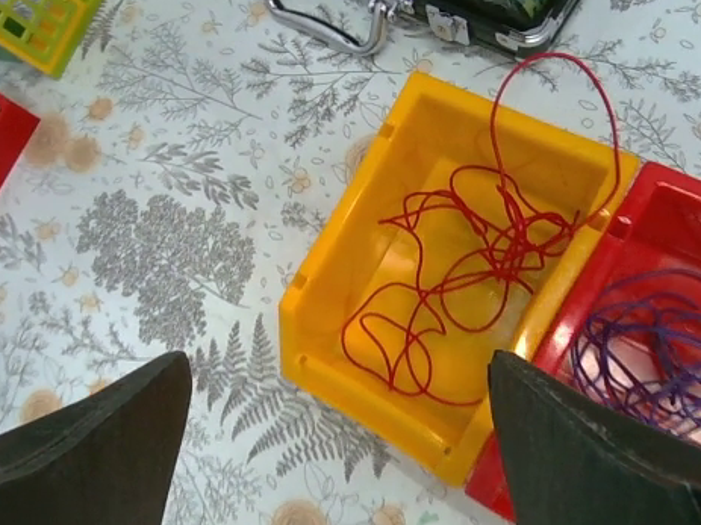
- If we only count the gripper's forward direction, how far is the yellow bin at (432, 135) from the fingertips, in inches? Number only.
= 8.0
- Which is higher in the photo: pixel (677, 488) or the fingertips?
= The fingertips
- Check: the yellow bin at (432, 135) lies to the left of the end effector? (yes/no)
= No
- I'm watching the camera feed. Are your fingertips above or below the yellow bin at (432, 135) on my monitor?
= Below
